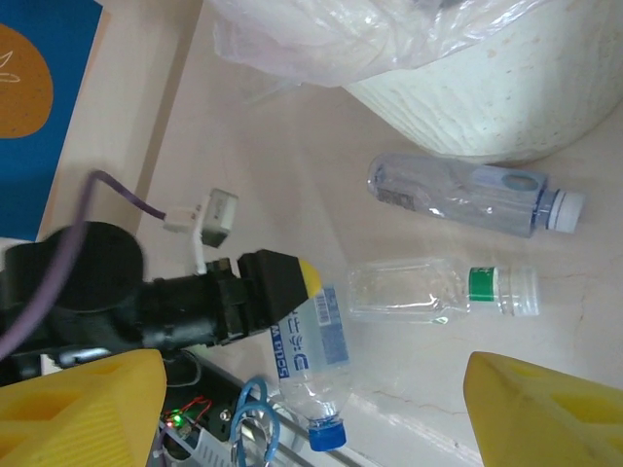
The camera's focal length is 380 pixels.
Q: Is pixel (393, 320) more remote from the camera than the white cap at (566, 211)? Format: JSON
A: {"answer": true}
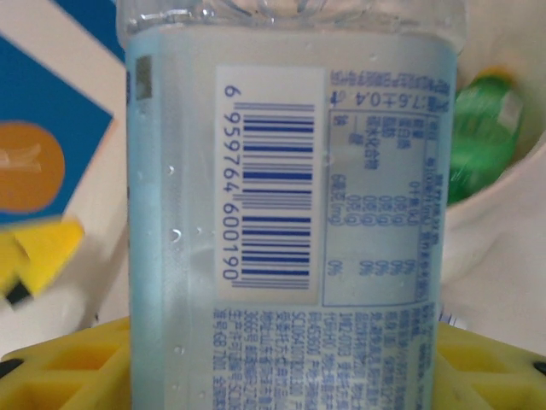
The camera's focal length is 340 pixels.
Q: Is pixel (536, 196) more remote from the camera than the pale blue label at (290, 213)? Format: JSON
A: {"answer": true}
